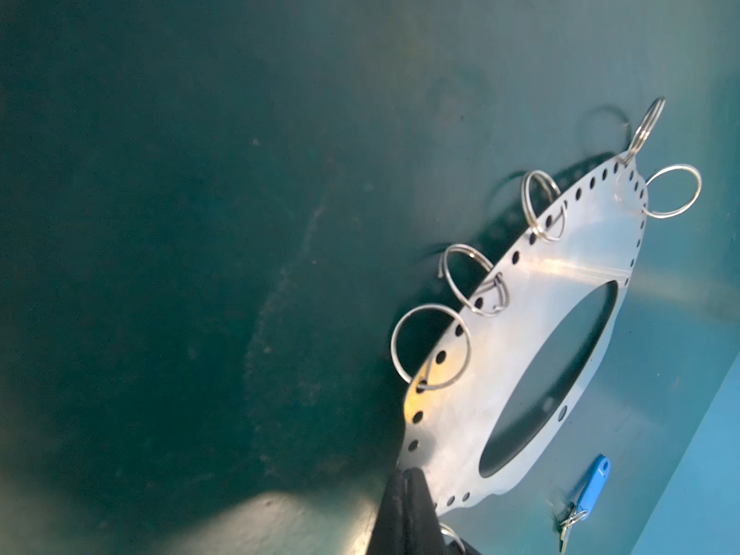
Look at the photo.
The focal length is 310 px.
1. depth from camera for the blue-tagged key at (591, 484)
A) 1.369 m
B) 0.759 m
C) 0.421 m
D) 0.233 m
D
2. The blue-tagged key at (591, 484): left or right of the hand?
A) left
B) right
B
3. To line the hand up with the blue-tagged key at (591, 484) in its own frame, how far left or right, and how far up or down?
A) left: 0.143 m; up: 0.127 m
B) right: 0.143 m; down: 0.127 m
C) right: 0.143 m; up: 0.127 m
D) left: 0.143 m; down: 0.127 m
B
